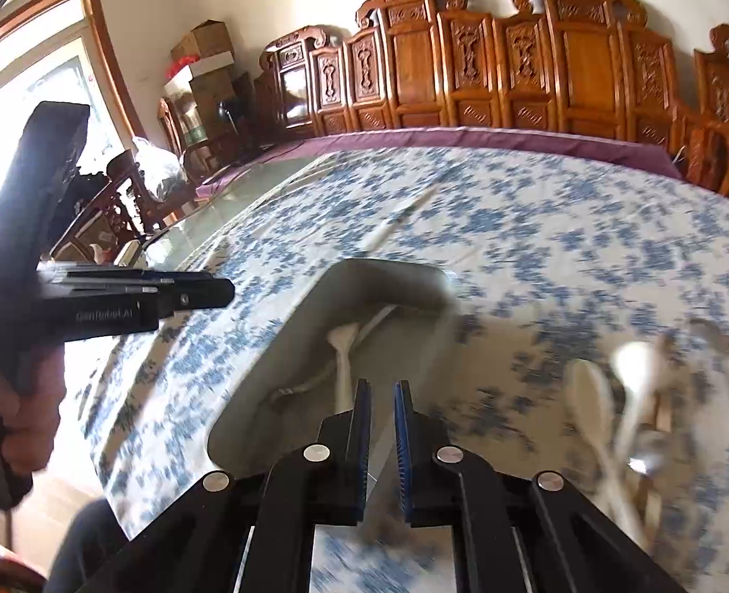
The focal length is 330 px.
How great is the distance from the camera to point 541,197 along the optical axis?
392 mm

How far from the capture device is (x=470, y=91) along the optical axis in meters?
1.019

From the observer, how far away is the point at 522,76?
874 millimetres

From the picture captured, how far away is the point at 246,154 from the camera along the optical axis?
1621 millimetres

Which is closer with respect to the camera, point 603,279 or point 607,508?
point 607,508

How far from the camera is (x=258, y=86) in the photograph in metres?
1.580

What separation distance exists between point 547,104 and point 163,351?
4.238 feet

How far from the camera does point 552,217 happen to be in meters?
0.353

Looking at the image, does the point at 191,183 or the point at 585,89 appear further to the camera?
the point at 191,183

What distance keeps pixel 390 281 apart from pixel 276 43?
181.6 cm

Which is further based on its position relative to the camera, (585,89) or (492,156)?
(585,89)

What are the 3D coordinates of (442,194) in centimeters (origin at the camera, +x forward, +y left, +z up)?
(46.0, -11.5, 15.4)

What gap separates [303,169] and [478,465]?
0.763m

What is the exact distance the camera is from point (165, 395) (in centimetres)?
30.2

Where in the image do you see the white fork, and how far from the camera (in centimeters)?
(344, 345), 26.2 centimeters

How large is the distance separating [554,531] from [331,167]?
2.320ft

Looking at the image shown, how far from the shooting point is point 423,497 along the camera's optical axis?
0.212ft

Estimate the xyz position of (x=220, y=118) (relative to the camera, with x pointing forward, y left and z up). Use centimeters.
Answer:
(155.3, 84.9, 104.1)
